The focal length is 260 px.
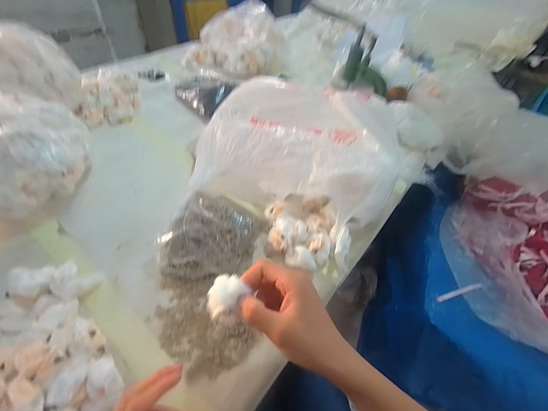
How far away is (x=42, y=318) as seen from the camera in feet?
1.172

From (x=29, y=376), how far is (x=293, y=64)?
114.5 cm

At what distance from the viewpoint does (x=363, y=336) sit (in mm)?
1022

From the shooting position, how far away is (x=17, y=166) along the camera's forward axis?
0.452 m

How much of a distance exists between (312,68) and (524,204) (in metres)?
0.845

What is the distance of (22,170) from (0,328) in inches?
10.14

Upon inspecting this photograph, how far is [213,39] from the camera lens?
3.344 ft

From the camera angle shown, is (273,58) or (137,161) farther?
(273,58)

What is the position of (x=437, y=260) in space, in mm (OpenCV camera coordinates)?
(457, 154, 721)

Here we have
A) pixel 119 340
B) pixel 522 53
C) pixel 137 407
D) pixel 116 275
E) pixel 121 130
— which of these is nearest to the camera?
pixel 137 407

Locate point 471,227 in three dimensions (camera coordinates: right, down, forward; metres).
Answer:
(0.584, 0.065, 0.764)

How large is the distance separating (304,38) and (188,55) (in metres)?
0.628

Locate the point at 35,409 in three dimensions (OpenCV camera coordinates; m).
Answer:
(-0.264, 0.226, 0.286)

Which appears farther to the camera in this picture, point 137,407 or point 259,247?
point 259,247

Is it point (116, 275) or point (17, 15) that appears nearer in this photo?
point (116, 275)

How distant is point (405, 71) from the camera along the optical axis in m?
0.963

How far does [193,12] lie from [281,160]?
1.543 metres

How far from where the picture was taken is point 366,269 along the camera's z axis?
3.705 feet

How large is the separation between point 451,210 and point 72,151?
1033mm

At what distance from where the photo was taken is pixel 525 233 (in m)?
0.677

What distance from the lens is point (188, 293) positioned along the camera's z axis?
17.00 inches

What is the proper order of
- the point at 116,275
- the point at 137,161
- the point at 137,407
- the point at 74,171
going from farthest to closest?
1. the point at 137,161
2. the point at 74,171
3. the point at 116,275
4. the point at 137,407

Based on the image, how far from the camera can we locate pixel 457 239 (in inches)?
30.31
